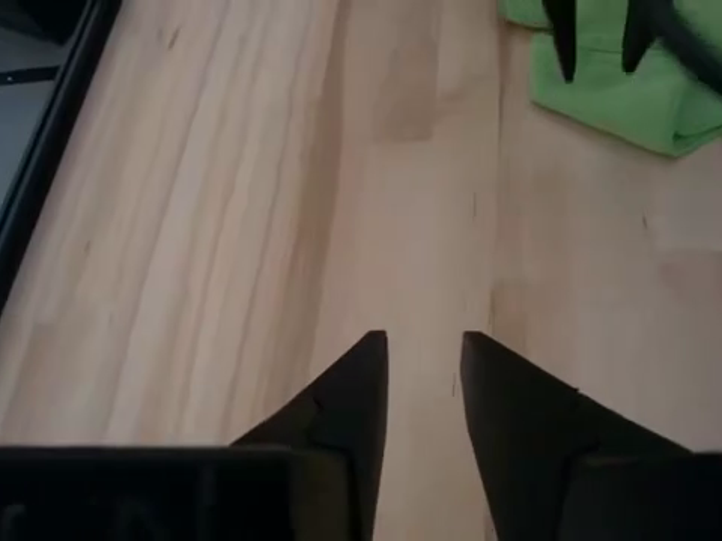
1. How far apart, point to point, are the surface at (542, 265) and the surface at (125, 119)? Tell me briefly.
Around 377 mm.
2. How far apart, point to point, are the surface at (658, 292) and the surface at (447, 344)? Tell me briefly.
Around 122 mm.
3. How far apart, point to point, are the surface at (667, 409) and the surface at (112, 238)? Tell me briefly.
Around 398 mm.
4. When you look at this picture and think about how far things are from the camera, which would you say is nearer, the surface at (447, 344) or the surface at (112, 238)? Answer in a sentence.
The surface at (447, 344) is nearer the lens.
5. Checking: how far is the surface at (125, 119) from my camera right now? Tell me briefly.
Approximately 443 mm.
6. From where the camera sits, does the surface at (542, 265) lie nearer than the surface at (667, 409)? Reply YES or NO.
NO
